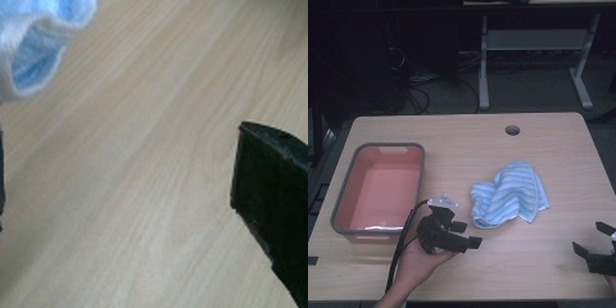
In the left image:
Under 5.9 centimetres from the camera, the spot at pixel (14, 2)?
No
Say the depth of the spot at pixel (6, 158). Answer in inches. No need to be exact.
6
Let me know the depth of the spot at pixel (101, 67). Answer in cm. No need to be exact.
20
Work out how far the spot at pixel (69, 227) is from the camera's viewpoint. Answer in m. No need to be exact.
0.16
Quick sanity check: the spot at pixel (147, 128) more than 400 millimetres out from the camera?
No
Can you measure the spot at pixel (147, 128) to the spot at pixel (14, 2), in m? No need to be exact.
0.09
